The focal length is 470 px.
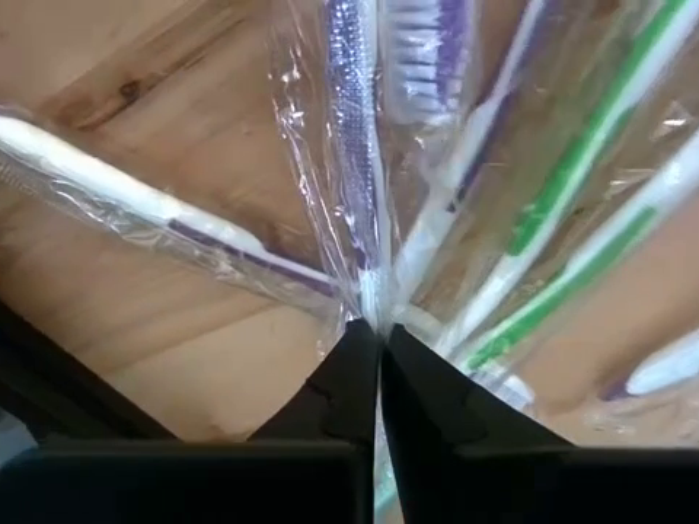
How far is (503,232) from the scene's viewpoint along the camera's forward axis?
0.12 metres

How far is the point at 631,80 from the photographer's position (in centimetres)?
9.8

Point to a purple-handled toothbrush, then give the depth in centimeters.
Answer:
(353, 133), 10.1 centimeters

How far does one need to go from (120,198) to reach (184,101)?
1.01 inches

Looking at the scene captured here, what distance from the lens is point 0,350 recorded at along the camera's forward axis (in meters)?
0.12

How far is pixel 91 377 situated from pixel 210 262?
0.06 meters

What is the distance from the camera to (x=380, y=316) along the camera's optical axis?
11.2cm

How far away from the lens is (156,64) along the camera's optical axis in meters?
0.09

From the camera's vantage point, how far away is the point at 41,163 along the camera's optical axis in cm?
9.6

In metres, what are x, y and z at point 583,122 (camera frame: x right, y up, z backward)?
(0.050, 0.030, -0.102)

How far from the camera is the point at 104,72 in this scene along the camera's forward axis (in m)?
0.09

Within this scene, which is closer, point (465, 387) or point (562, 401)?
point (465, 387)

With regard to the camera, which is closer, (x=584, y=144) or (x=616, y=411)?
(x=584, y=144)

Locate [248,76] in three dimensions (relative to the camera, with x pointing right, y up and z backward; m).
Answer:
(-0.021, 0.038, -0.096)

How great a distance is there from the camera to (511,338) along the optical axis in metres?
0.13

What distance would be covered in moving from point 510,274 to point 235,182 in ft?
0.23

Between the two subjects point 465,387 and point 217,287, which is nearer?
point 465,387
